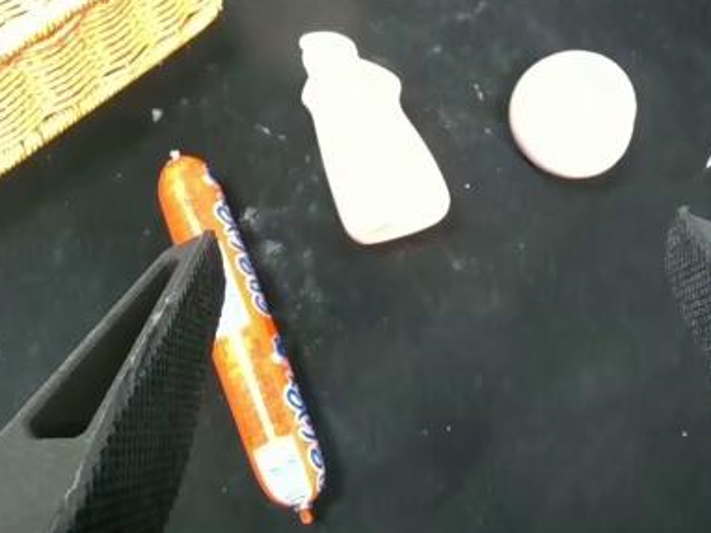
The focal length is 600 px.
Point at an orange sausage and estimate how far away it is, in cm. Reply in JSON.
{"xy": [239, 349], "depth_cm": 25.3}
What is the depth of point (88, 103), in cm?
30.2
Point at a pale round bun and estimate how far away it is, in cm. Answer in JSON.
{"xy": [574, 112], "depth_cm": 31.7}
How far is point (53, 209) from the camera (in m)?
0.286
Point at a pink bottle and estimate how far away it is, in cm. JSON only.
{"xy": [369, 164], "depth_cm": 29.2}
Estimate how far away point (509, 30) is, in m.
0.367
